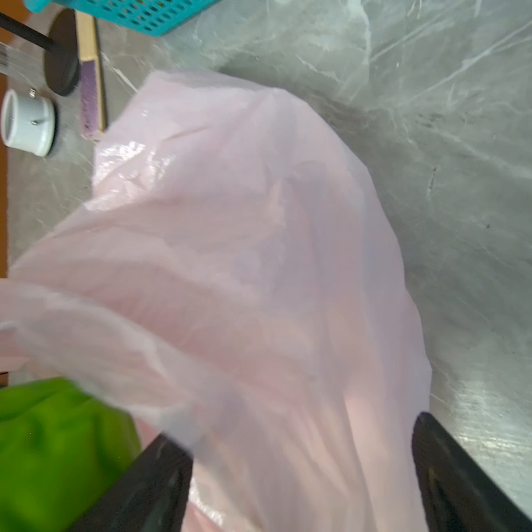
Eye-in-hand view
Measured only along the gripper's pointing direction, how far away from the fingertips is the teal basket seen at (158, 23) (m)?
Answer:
~0.314 m
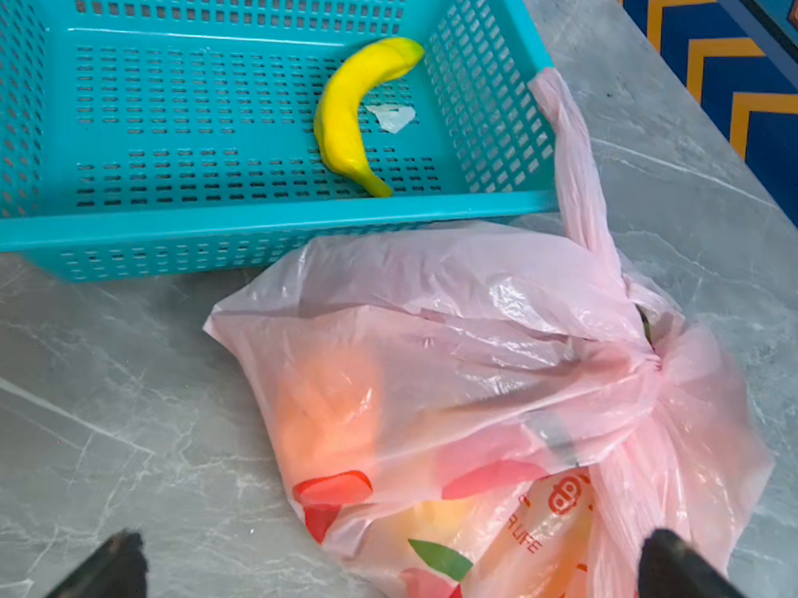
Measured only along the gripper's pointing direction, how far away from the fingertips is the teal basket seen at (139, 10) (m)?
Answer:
~0.375 m
